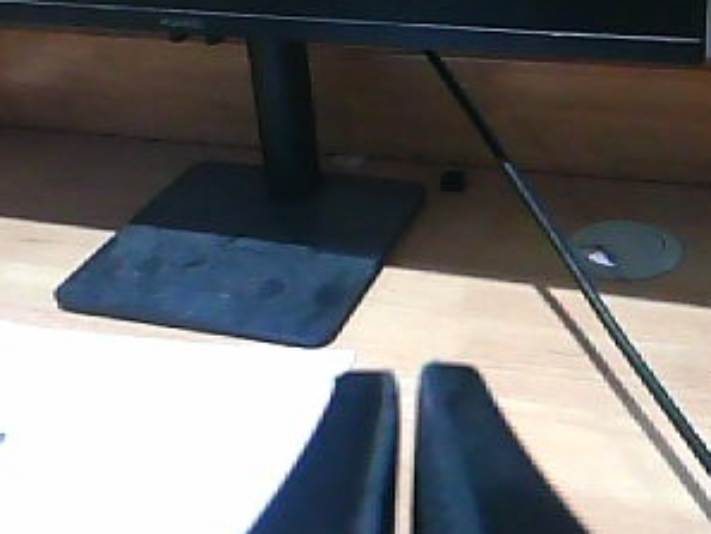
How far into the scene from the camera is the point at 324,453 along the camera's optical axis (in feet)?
0.333

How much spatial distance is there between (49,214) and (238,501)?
1.073ft

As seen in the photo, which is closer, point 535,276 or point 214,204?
point 535,276

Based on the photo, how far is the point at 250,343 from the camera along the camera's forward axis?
2.078ft

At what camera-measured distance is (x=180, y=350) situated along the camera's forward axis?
63.0 centimetres

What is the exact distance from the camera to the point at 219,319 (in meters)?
0.647

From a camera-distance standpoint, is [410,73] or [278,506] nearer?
[278,506]

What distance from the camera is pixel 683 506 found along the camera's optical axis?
50.5cm

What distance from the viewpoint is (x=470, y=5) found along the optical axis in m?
0.548

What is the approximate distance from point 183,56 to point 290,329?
0.903 feet

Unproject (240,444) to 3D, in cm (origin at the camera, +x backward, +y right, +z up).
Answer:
(-56.1, -5.2, -8.2)

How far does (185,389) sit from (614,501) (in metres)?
0.217

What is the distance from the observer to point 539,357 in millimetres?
602

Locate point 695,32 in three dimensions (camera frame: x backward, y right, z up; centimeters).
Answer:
(-51.3, 15.1, 10.4)

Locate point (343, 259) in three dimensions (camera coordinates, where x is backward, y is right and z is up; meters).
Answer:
(-0.686, -0.006, 0.004)

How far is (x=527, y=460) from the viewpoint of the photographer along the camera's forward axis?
0.097 meters

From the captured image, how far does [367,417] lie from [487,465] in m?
0.015

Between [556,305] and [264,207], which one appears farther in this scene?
[264,207]

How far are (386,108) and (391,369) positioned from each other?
24.5 centimetres

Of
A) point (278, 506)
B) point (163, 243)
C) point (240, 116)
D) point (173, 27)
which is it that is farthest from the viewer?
point (240, 116)

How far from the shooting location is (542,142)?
760 millimetres

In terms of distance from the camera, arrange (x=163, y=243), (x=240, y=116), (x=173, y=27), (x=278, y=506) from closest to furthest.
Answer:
(x=278, y=506), (x=173, y=27), (x=163, y=243), (x=240, y=116)

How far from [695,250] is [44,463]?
1.205 ft
